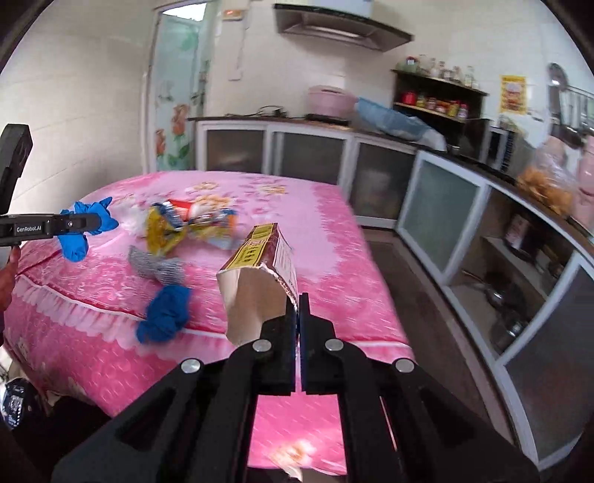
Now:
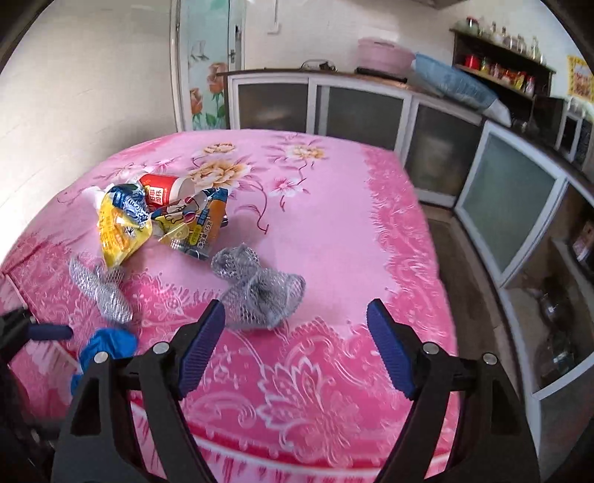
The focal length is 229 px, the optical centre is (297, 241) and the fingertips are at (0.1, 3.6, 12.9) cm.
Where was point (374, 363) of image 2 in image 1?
[336, 292]
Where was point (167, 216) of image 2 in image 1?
[197, 224]
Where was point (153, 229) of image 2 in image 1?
[186, 232]
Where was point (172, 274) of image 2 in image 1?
[202, 260]
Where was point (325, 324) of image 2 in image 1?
[303, 277]
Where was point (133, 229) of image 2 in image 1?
[171, 233]
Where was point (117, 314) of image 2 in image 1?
[180, 277]
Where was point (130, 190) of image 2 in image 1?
[166, 207]
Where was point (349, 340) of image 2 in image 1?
[319, 283]
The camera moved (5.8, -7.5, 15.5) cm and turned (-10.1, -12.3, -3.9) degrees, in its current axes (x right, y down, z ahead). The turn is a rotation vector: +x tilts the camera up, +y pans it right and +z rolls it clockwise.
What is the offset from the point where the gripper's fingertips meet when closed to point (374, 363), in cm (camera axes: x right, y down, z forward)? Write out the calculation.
Match in image 1: (336, 292)
Lens distortion: too large to triangulate
Estimated depth ≈ 16.1 cm
Right of the camera ≈ 6.3 cm
Down from the camera ≈ 10.1 cm
From the fingertips = (right, down, depth) - fingertips = (6.3, 10.1, 16.1) - (0.1, 3.6, 12.9) = (6.2, 6.5, 3.2) cm
Would the fingertips close on that exact spot? no
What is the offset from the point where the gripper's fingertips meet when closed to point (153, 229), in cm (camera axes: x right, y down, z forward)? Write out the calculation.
Match in image 1: (186, 232)
Lens distortion: too large to triangulate
Estimated depth ≈ 21.3 cm
Right of the camera ≈ -15.8 cm
Down from the camera ≈ -1.3 cm
From the fingertips = (right, down, depth) - fingertips = (-15.8, -1.3, 21.3) - (0.1, 3.6, 12.9) = (-15.9, -4.9, 8.4) cm
Would the fingertips close on that exact spot? no
